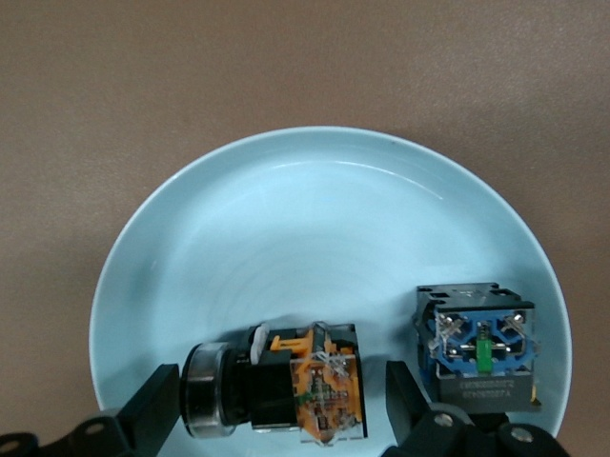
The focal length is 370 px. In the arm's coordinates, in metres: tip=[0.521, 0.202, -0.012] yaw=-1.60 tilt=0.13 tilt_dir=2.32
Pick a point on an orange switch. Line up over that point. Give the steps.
Orange switch: at (286, 381)
Where the gripper would land: (284, 372)
Offset right in the picture ≈ 0.007 m
Offset up in the picture ≈ 0.015 m (measured in the arm's xy plane; from this camera angle, the point appears below the landing spot)
Picture right, in the arm's axes = (cos(yaw), sin(yaw)) = (cos(-1.60), sin(-1.60)) = (-0.029, -1.000)
Picture up, in the arm's axes = (-sin(yaw), cos(yaw)) = (1.000, -0.029)
Move = offset right × picture right + offset up × picture up = 0.007 × (-0.029, -1.000) + 0.015 × (1.000, -0.029) = (0.015, -0.007) m
Goal = tip + move = (0.521, 0.202) + (0.015, -0.007) = (0.536, 0.195) m
Distance to move = √(0.015² + (-0.007)²) = 0.017 m
Lined up already (within 0.02 m)? 0.017 < 0.02, so yes
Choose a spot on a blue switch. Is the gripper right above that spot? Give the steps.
Blue switch: at (477, 353)
Where the gripper would land: (284, 372)
Offset right in the picture ≈ 0.072 m
Offset up in the picture ≈ 0.026 m
Picture right, in the arm's axes = (cos(yaw), sin(yaw)) = (cos(-1.60), sin(-1.60)) = (-0.029, -1.000)
Picture up, in the arm's axes = (-sin(yaw), cos(yaw)) = (1.000, -0.029)
Move = offset right × picture right + offset up × picture up = 0.072 × (-0.029, -1.000) + 0.026 × (1.000, -0.029) = (0.024, -0.073) m
Goal = tip + move = (0.521, 0.202) + (0.024, -0.073) = (0.545, 0.129) m
Distance to move = √(0.024² + (-0.073)²) = 0.077 m
Lined up (within 0.02 m)? 0.077 ≥ 0.02, so no
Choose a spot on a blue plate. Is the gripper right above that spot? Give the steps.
Blue plate: at (323, 239)
Where the gripper would land: (284, 372)
Offset right in the picture ≈ 0.019 m
Offset up in the picture ≈ 0.061 m
Picture right, in the arm's axes = (cos(yaw), sin(yaw)) = (cos(-1.60), sin(-1.60)) = (-0.029, -1.000)
Picture up, in the arm's axes = (-sin(yaw), cos(yaw)) = (1.000, -0.029)
Move = offset right × picture right + offset up × picture up = 0.019 × (-0.029, -1.000) + 0.061 × (1.000, -0.029) = (0.060, -0.021) m
Goal = tip + move = (0.521, 0.202) + (0.060, -0.021) = (0.581, 0.181) m
Distance to move = √(0.060² + (-0.021)²) = 0.064 m
Lined up (within 0.02 m)? 0.064 ≥ 0.02, so no
